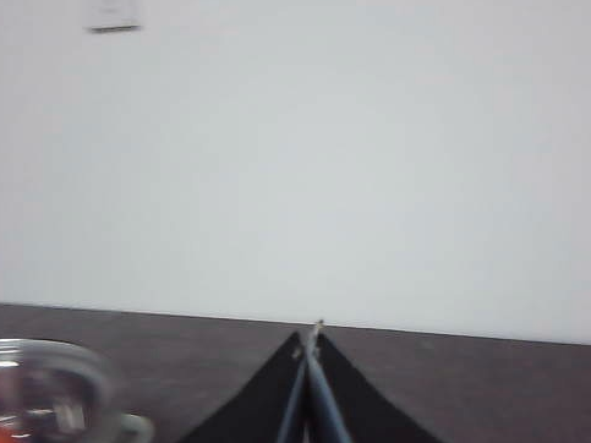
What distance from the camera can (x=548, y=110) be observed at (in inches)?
28.73

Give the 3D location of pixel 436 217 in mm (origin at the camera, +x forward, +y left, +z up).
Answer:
(796, -204, 6)

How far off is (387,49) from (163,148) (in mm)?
375

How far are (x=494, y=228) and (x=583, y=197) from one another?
0.118 metres

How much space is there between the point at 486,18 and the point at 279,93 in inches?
11.69

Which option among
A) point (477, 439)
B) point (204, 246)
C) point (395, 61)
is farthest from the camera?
point (204, 246)

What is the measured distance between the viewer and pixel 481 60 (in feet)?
2.426

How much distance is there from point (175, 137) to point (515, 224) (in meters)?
0.525

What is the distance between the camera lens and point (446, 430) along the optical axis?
586mm

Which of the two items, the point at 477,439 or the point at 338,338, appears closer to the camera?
the point at 477,439

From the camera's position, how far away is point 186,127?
865mm

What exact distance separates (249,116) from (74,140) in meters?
0.302

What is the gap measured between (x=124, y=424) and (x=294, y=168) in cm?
49.2

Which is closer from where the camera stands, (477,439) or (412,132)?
(477,439)

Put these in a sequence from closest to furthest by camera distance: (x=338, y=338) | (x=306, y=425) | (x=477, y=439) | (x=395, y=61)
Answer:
1. (x=306, y=425)
2. (x=477, y=439)
3. (x=395, y=61)
4. (x=338, y=338)

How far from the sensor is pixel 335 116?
2.638 feet

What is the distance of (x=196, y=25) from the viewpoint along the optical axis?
0.823m

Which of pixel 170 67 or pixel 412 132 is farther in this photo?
pixel 170 67

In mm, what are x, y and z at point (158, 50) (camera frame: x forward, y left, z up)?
(845, 205, 256)

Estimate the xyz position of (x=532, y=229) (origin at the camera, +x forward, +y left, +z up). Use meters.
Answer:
(0.763, -0.330, -0.011)

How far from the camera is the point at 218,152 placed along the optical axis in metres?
0.862

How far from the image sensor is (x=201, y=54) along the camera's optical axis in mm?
831

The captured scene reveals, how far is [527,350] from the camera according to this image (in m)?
0.753
